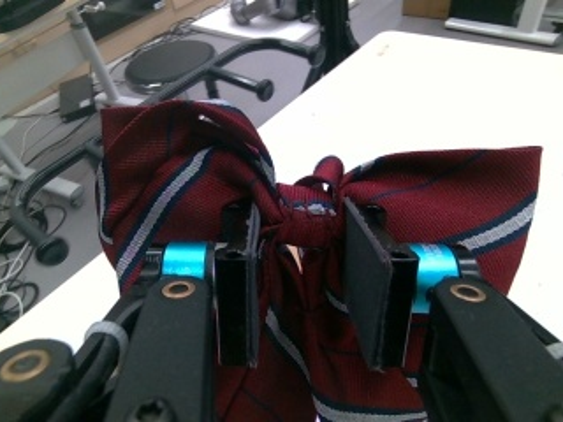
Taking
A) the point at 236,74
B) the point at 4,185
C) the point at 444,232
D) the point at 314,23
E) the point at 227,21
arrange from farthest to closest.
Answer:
the point at 227,21, the point at 314,23, the point at 4,185, the point at 236,74, the point at 444,232

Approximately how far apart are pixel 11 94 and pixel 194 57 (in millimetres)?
840

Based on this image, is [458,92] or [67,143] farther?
[67,143]

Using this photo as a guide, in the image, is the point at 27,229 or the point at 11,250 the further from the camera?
the point at 11,250

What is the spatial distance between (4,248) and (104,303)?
1288mm

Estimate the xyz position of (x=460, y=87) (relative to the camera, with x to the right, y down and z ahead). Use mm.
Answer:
(236, -164, 515)

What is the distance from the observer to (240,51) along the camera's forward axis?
0.25 meters

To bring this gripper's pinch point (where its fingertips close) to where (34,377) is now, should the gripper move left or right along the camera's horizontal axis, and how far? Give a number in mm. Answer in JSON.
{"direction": "left", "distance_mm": 38}

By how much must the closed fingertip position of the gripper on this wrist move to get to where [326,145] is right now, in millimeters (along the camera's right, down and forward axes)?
(50, -88, 357)

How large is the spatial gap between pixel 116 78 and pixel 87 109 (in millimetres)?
374

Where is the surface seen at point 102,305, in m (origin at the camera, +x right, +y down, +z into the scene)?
(-0.173, 0.091, 0.361)

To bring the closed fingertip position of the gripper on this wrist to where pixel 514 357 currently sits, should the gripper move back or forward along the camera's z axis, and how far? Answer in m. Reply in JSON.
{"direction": "back", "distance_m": 0.061}

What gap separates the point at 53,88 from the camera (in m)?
2.17

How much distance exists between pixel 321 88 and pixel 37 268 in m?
1.19

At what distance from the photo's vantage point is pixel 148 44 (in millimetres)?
2487

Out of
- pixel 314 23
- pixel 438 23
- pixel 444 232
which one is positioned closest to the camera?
pixel 444 232

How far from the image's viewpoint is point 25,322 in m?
0.37

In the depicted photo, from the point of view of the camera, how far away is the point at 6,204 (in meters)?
1.49

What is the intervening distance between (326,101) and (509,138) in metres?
0.24

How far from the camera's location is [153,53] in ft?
4.30

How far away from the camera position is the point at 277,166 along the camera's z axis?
455 mm

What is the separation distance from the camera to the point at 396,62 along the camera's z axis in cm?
58.2

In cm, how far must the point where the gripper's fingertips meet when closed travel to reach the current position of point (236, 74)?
14.5

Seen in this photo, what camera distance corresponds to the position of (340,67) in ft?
2.06

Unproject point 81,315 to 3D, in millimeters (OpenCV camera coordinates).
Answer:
(-193, 101, 358)

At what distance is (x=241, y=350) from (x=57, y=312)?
37.2cm

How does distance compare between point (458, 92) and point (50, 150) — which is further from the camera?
point (50, 150)
